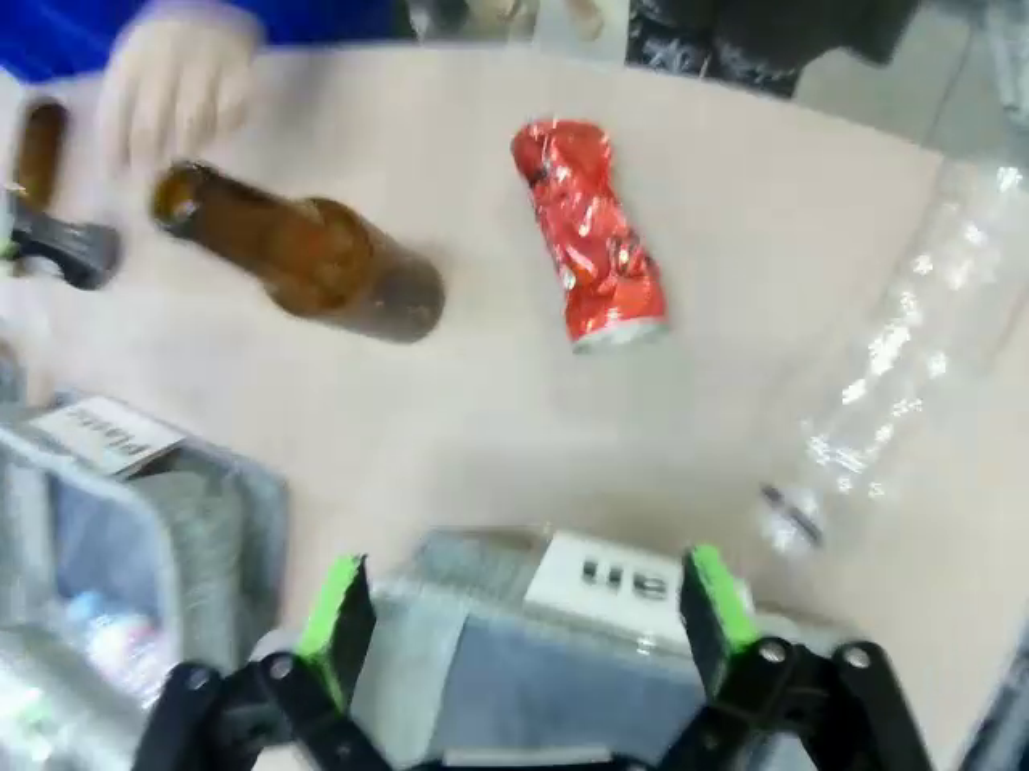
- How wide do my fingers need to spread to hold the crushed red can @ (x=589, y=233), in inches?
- 1.7 inches.
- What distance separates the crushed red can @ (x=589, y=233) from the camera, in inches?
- 10.9 inches.
